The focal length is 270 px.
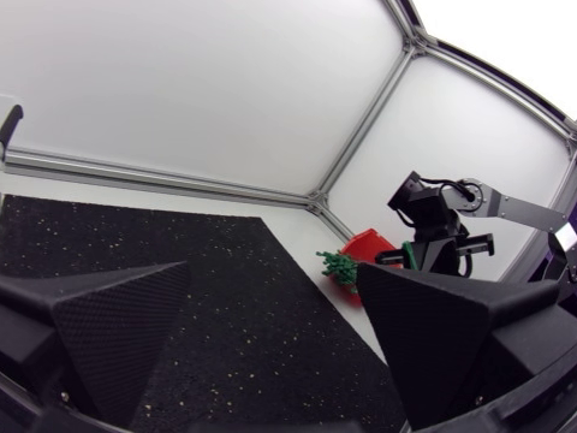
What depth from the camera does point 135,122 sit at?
471mm

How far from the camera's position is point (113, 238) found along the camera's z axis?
1.211 ft

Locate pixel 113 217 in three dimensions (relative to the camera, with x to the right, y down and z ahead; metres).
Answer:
(-0.303, 0.006, 0.404)

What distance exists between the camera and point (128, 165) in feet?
1.69

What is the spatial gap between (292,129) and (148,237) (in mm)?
517

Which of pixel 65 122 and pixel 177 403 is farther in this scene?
pixel 65 122

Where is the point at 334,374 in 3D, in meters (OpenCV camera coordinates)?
(0.081, 0.267, 0.400)

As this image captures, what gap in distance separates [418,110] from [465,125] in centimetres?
17.9

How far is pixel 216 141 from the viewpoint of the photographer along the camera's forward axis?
2.090ft

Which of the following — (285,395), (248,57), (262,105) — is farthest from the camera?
(262,105)

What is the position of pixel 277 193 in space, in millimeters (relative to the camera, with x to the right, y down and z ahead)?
(-37, -77, 892)

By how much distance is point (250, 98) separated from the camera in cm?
61.0

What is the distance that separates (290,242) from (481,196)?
1.650 ft

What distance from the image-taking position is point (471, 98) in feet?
2.27

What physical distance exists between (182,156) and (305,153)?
0.42 m

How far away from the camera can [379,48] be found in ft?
2.43

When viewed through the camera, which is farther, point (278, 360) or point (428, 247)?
point (278, 360)

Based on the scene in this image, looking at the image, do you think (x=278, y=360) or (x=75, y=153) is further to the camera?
(x=75, y=153)

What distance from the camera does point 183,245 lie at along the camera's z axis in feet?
1.52

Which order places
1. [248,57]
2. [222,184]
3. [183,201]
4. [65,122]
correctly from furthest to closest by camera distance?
[222,184], [183,201], [248,57], [65,122]

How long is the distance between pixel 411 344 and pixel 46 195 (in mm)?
537

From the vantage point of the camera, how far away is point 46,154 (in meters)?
0.36

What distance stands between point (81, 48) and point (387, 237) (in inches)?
38.65
